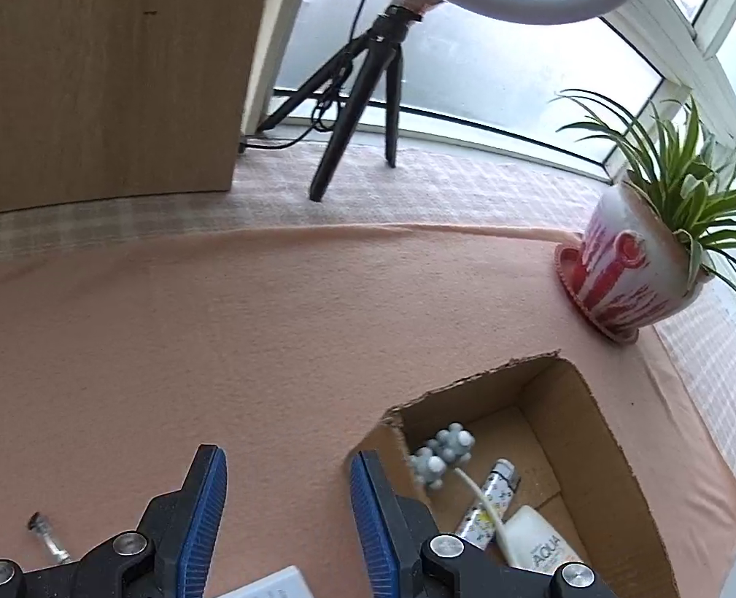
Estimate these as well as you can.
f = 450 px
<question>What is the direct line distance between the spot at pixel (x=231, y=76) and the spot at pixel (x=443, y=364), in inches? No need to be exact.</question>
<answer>11 inches.</answer>
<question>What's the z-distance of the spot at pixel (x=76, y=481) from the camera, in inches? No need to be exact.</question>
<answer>7 inches.</answer>
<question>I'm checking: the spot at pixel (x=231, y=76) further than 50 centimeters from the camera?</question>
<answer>Nope.</answer>
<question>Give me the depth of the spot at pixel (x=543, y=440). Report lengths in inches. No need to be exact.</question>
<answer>12 inches.</answer>
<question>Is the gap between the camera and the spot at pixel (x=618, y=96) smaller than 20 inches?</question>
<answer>Nope.</answer>
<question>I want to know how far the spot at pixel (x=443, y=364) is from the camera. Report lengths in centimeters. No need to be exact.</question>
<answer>33 centimeters.</answer>
